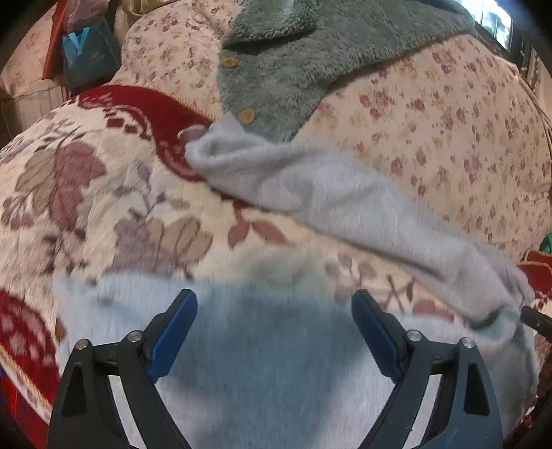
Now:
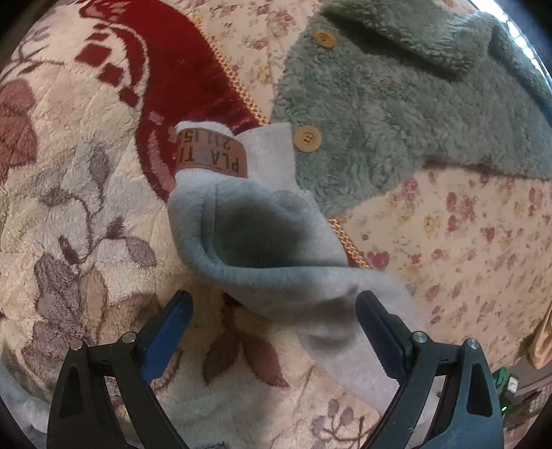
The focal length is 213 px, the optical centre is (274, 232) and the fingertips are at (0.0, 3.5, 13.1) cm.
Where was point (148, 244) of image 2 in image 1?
[182, 199]
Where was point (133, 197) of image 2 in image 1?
[166, 181]
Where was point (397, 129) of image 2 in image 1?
[285, 81]
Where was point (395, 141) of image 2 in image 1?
[287, 87]
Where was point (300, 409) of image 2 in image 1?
[311, 258]
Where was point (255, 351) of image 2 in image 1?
[261, 227]
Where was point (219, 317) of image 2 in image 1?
[232, 216]
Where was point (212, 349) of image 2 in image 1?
[231, 230]
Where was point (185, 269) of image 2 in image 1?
[206, 202]
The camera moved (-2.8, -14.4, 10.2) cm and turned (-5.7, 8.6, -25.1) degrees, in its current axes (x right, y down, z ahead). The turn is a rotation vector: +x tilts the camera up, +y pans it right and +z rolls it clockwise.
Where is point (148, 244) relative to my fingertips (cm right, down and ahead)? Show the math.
Same point in image 1: (182, 199)
Lens distortion: too large to triangulate
Depth by eye ≈ 15.2 cm
Right of the camera ≈ -10.3 cm
Down from the camera ≈ 1.0 cm
From the fingertips = (right, down, depth) − fingertips = (-10.3, 1.0, 15.2) − (0.0, 3.5, 13.1) = (-10.3, -2.5, 2.1) cm
Is that point where the fingertips would close? no
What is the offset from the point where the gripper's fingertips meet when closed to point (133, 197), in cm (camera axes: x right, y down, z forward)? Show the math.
Same point in image 1: (166, 181)
Lens distortion: too large to triangulate
Depth by eye ≈ 15.0 cm
Right of the camera ≈ -12.0 cm
Down from the camera ≈ -3.0 cm
From the fingertips = (right, down, depth) − fingertips = (-12.0, -3.0, 15.0) − (0.0, 3.5, 13.1) = (-12.0, -6.5, 1.9) cm
Is that point where the fingertips would close? no
